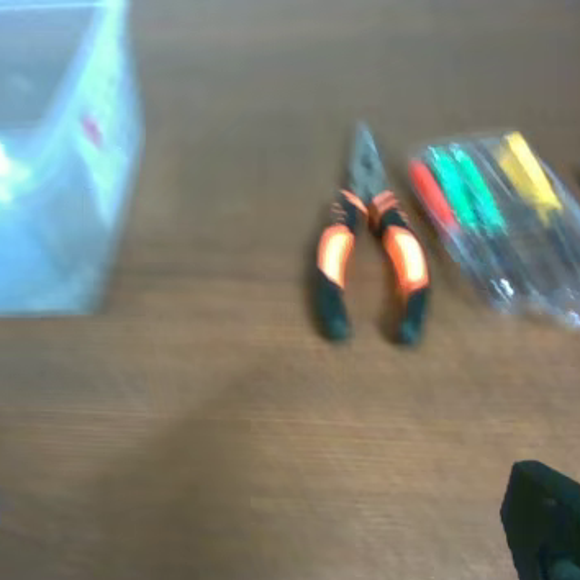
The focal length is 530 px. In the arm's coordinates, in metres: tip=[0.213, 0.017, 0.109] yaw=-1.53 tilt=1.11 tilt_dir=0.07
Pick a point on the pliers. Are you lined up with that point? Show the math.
Pliers: pixel (366, 202)
Spot straight below the gripper: below the image
Offset right in the image ≈ 0.061 m
Offset up in the image ≈ 0.201 m
Image right, in the arm's axes = (cos(yaw), sin(yaw)) = (cos(-1.53), sin(-1.53)) = (0.041, -0.999)
Image up, in the arm's axes = (-sin(yaw), cos(yaw)) = (0.999, 0.041)
Move = offset right × image right + offset up × image up = 0.061 × (0.041, -0.999) + 0.201 × (0.999, 0.041) = (0.203, -0.053) m
Target = tip + move = (0.213, 0.017) + (0.203, -0.053) = (0.416, -0.036) m
Distance to move = √(0.203² + (-0.053)²) = 0.210 m
Lined up (within 0.02 m)? 0.210 ≥ 0.02, so no
